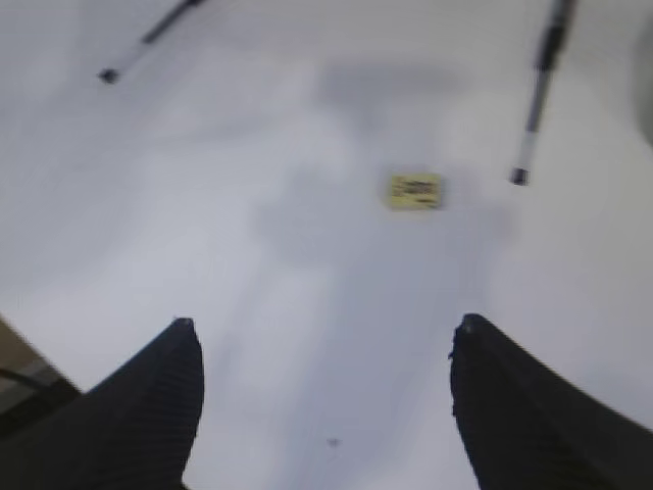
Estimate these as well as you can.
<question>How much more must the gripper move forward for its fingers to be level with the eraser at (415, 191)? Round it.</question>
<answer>20 cm</answer>
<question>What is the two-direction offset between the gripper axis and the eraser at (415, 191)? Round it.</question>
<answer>Right 6 cm, down 4 cm</answer>
